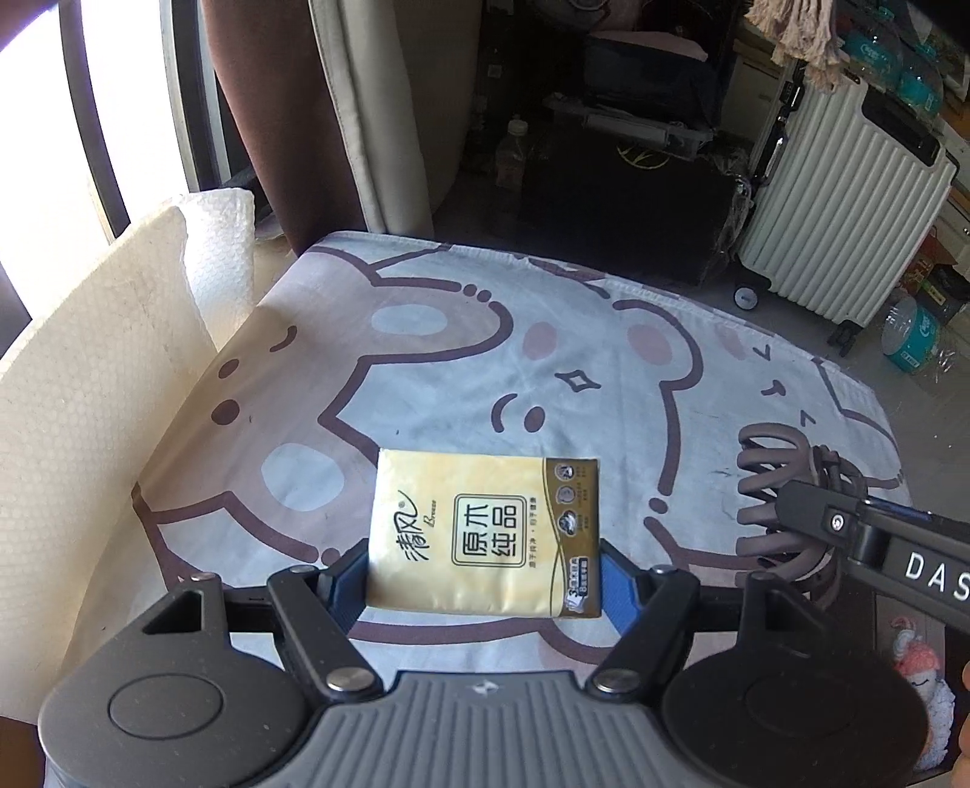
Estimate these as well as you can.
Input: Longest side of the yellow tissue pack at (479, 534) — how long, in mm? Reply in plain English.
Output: Approximately 68 millimeters.
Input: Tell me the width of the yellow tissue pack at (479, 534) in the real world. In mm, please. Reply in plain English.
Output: Something like 48 millimeters.
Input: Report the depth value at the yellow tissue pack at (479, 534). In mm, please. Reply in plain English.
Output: Somewhere near 131 millimeters.
